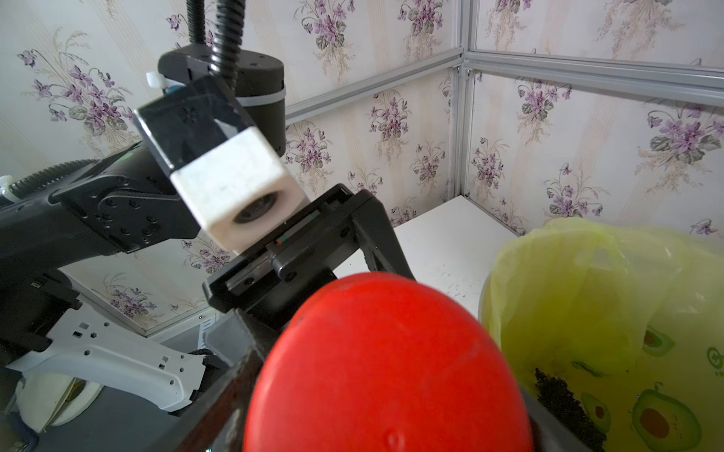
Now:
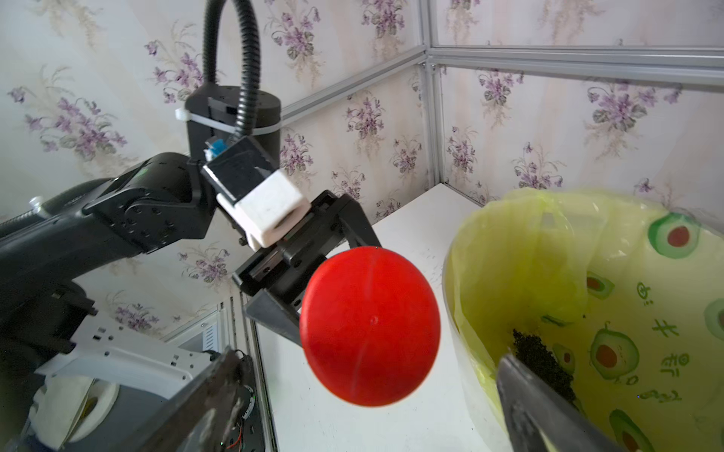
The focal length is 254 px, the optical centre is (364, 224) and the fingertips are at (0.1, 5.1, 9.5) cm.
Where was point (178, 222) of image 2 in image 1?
[162, 219]
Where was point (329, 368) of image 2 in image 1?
out of view
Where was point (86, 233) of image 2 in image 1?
[54, 225]
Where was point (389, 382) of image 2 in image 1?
out of view
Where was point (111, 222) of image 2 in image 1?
[84, 214]
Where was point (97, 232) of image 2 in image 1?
[67, 224]
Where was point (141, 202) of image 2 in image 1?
[117, 194]
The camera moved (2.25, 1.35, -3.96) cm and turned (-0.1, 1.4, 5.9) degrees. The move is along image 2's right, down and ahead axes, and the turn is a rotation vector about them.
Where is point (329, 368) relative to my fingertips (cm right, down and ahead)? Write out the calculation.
Same point in image 1: out of view, so can't triangulate
Depth by eye ~ 10.7 cm
Right of the camera ~ -1.5 cm
Down from the camera ~ 5.6 cm
From the fingertips = (right, down, depth) - fingertips = (-1.5, 5.6, 10.7) - (0.1, 5.1, 9.5) = (-1.6, 0.5, 1.2) cm
Between the fingers? maybe
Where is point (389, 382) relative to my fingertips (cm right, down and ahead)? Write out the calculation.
Same point in image 1: out of view, so can't triangulate
Depth by eye ~ 10.7 cm
Right of the camera ~ 1.1 cm
Down from the camera ~ 6.2 cm
From the fingertips = (right, down, depth) - fingertips = (1.1, 6.2, 10.7) - (0.1, 5.1, 9.5) = (1.0, 1.1, 1.2) cm
Between the fingers? maybe
